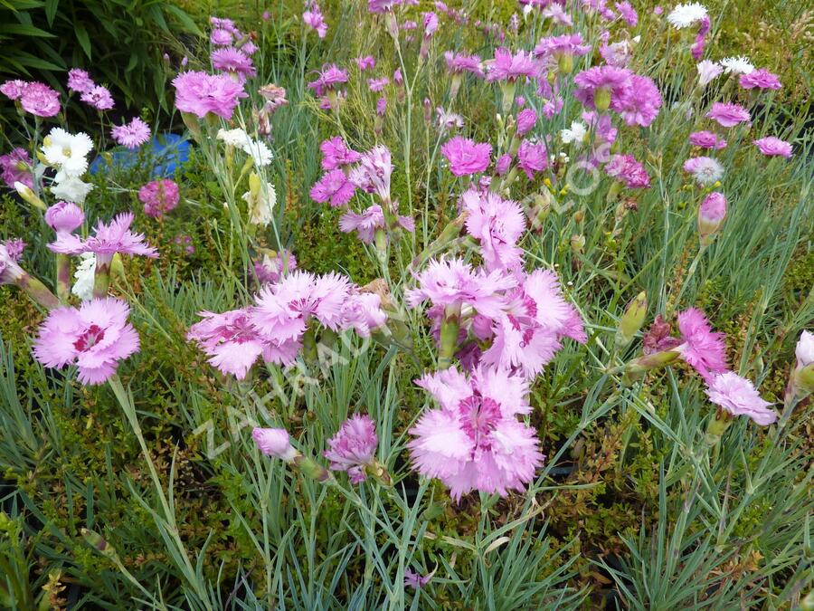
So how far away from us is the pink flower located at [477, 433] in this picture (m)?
Approximately 0.247 m.
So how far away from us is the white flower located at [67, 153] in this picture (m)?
Approximately 0.493 m.
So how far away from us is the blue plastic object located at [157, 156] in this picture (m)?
Approximately 0.714 m.
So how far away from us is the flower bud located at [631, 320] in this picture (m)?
Approximately 0.304 m.
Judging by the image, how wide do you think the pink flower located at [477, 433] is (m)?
Approximately 0.044 m.
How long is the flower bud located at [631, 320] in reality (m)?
Approximately 0.024 m.
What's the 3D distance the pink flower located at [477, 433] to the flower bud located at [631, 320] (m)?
Approximately 0.094 m.
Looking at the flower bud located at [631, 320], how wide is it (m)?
Approximately 0.008 m.
